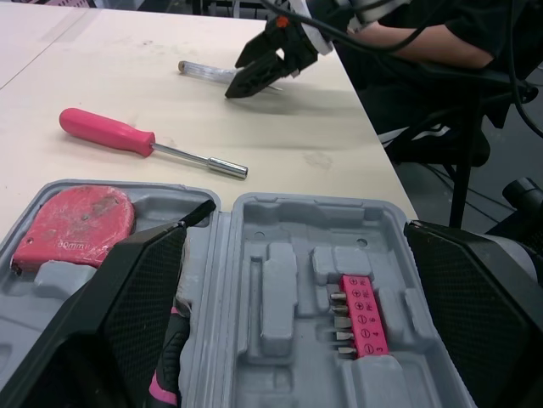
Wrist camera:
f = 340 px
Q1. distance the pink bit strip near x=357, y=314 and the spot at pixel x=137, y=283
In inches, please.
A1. 5.5 inches

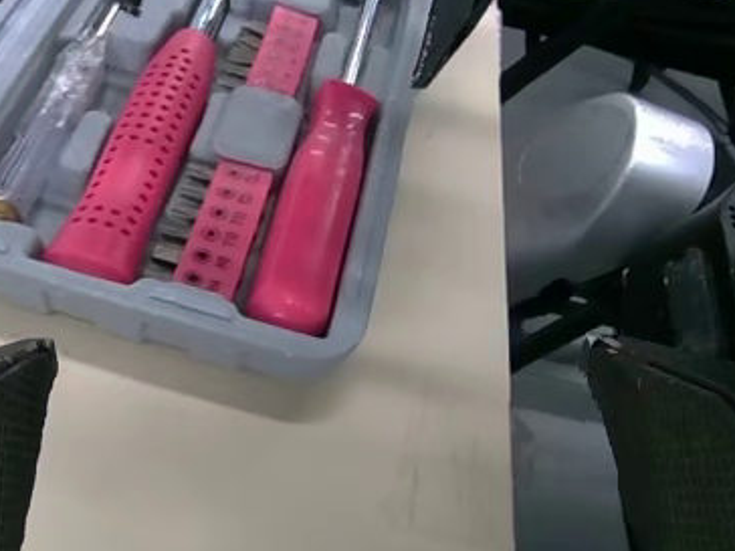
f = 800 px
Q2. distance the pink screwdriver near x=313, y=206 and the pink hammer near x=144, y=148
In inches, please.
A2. 2.0 inches

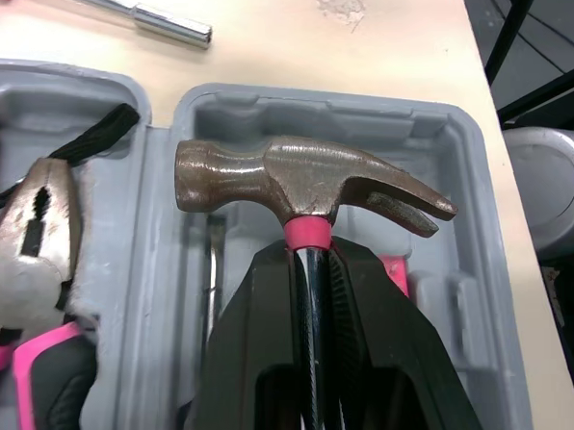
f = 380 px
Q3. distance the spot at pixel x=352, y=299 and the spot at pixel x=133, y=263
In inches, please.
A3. 3.2 inches

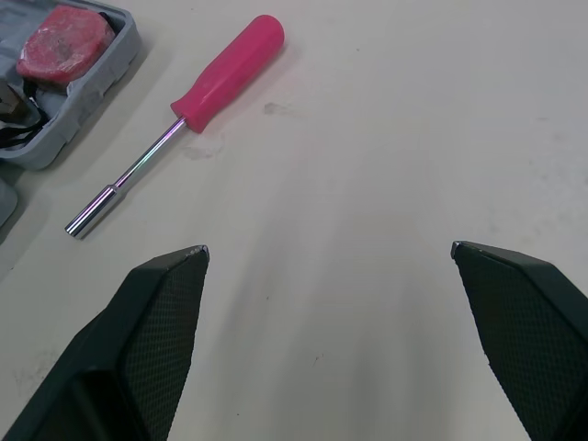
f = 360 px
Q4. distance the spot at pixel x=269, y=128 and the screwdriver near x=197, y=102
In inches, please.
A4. 1.8 inches

